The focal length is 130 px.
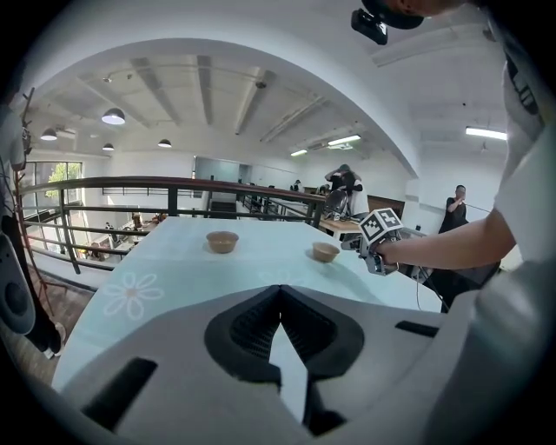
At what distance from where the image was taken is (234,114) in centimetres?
397.7

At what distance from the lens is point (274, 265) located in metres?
0.427

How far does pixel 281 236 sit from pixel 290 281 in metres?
0.347

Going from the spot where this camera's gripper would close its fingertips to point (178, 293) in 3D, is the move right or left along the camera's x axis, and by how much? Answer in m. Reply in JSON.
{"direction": "left", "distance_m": 0.231}

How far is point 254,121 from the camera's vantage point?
431.1 centimetres

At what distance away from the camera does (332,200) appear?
1.829m

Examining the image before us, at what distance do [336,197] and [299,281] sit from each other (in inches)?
68.18

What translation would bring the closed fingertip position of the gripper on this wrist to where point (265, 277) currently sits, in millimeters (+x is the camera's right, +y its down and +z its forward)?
(-44, 107, 250)

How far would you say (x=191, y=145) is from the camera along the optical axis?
456.4 centimetres

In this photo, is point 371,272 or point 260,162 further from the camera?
point 260,162

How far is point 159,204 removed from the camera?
14.444ft

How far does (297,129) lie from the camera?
14.316 ft

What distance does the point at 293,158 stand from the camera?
20.174ft

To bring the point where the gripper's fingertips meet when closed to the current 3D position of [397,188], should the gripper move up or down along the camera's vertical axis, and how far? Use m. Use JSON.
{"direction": "up", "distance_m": 1.095}

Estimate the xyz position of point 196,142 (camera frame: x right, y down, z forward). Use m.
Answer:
(-3.476, -3.429, 4.601)

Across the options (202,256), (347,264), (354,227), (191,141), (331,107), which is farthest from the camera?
(191,141)

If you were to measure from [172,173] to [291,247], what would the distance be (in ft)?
21.431

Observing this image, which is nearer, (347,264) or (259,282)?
(259,282)

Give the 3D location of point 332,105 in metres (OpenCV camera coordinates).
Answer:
(1.394, -2.987, 2.568)

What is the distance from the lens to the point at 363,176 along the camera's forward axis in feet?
13.781

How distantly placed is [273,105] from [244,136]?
2487mm

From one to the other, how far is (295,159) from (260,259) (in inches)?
262.68

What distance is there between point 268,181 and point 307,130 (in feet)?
8.965

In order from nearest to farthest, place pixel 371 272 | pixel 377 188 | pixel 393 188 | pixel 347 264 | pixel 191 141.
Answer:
pixel 371 272 < pixel 347 264 < pixel 393 188 < pixel 377 188 < pixel 191 141

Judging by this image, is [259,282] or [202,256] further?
[202,256]

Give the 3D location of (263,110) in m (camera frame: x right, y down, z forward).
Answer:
(-0.471, -3.692, 3.582)

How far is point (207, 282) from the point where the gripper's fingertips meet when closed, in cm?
28.0
